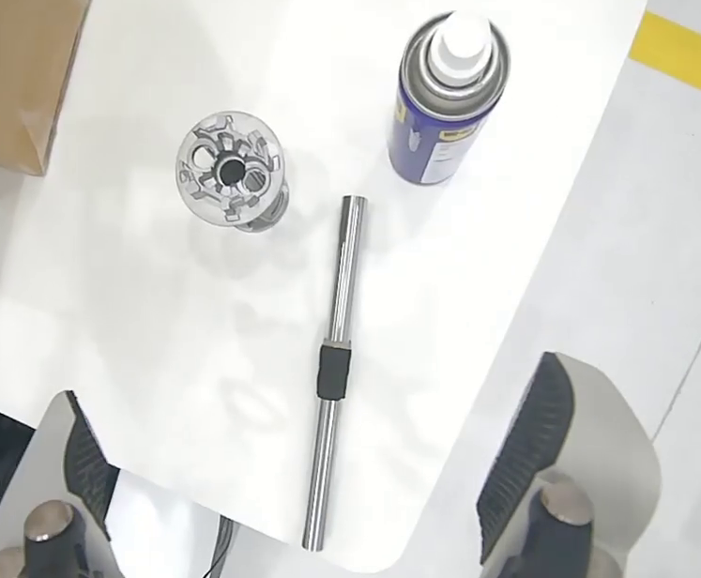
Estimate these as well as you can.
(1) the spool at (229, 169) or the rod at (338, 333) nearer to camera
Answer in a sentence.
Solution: The spool at (229, 169) and the rod at (338, 333) differ in depth, and the closer of them is the spool.
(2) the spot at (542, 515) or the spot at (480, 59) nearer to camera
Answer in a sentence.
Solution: The spot at (542, 515) and the spot at (480, 59) differ in depth, and the closer of them is the spot at (542, 515).
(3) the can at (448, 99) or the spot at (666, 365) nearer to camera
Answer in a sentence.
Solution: The can at (448, 99) and the spot at (666, 365) differ in depth, and the closer of them is the can at (448, 99).
